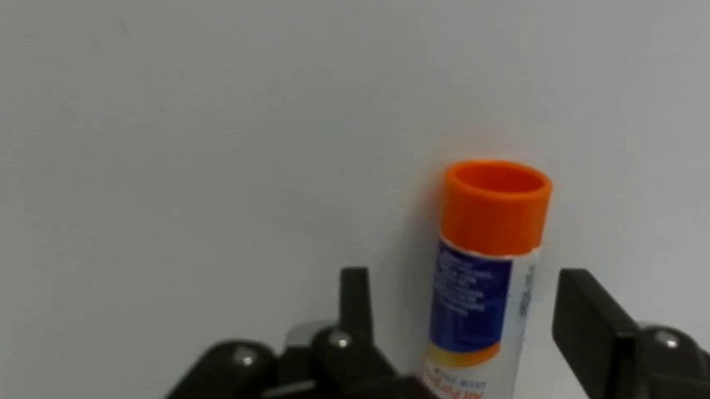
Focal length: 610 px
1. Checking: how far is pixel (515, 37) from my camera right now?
~6.2 inches.
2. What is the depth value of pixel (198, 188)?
~6.6 inches.
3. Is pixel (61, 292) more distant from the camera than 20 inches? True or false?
False.
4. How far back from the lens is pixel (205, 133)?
~6.4 inches.
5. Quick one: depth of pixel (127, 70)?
~6.1 inches.
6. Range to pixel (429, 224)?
~6.9 inches.
